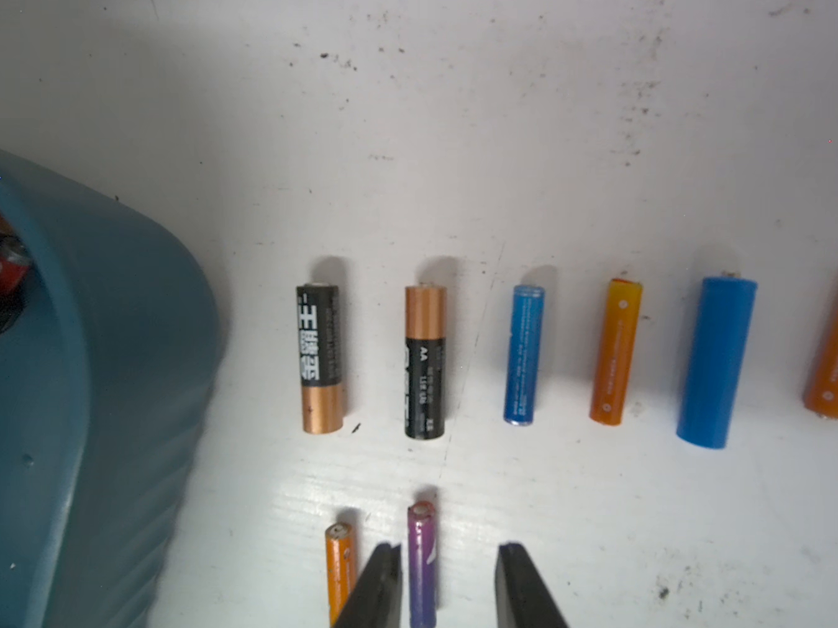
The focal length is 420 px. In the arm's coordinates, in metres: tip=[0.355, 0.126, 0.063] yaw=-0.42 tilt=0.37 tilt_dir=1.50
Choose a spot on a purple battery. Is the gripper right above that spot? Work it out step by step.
Purple battery: pixel (422, 513)
Going straight down, the gripper lands at: (461, 460)
Gap right in the picture: about -0.013 m
Gap up in the picture: about -0.018 m
Picture right, in the arm's axes = (cos(yaw), sin(yaw)) = (cos(-0.42), sin(-0.42)) = (0.913, -0.408)
Picture up, in the arm's axes = (-sin(yaw), cos(yaw)) = (0.408, 0.913)
Move = gap right * picture right + gap up * picture up = -0.013 * (0.913, -0.408) + (-0.018) * (0.408, 0.913) = (-0.019, -0.011) m
Goal = tip + move = (0.355, 0.126) + (-0.019, -0.011) = (0.336, 0.115) m
Distance to move = sqrt((-0.019)^2 + (-0.011)^2) = 0.022 m
Lined up (within 0.02 m)? 0.022 >= 0.02, so no
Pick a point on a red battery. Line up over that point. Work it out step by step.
Red battery: pixel (0, 280)
Going straight down, the gripper lands at: (461, 460)
Gap right in the picture: about -0.168 m
Gap up in the picture: about 0.058 m
Picture right, in the arm's axes = (cos(yaw), sin(yaw)) = (cos(-0.42), sin(-0.42)) = (0.913, -0.408)
Picture up, in the arm's axes = (-sin(yaw), cos(yaw)) = (0.408, 0.913)
Move = gap right * picture right + gap up * picture up = -0.168 * (0.913, -0.408) + 0.058 * (0.408, 0.913) = (-0.130, 0.121) m
Goal = tip + move = (0.355, 0.126) + (-0.130, 0.121) = (0.225, 0.247) m
Distance to move = sqrt((-0.130)^2 + 0.121^2) = 0.178 m
Lined up before moving (within 0.02 m)? 0.178 >= 0.02, so no
